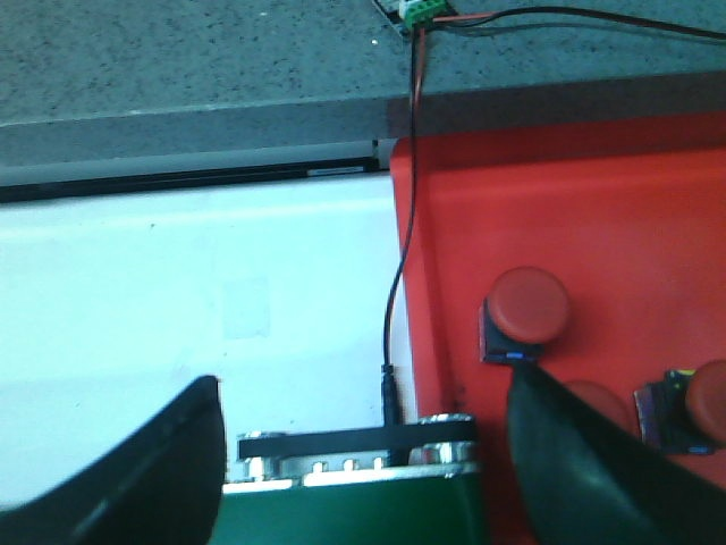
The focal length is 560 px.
Of the red tray and the red button located at (528, 301), the one nearer the lens is the red button.
Edge to edge, the red button located at (528, 301) spans 1.4 inches.
The distance from the red button located at (528, 301) to the red tray located at (614, 207) is 5.4 inches.
